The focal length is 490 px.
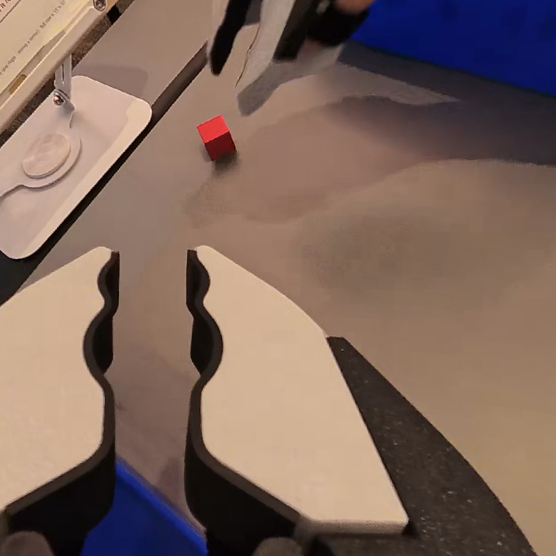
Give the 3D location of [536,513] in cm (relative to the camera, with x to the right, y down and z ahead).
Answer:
(13.5, 13.0, 31.3)

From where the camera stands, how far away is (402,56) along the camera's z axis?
484 millimetres

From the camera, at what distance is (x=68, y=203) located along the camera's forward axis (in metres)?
0.48

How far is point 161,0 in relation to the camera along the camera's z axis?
60.5 centimetres

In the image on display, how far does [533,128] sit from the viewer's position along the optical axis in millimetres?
426

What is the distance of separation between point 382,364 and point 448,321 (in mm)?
52

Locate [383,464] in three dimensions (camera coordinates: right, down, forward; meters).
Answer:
(0.014, 0.027, 0.076)

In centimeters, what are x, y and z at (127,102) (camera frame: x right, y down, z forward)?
(-17.1, -19.8, 52.7)

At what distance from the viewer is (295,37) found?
28.1 centimetres

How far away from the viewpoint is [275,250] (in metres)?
0.41

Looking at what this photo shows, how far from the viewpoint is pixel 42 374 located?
0.254ft

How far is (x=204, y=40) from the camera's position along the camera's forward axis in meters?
0.55

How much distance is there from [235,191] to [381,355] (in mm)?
191

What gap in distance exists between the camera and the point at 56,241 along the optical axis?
46.4 cm
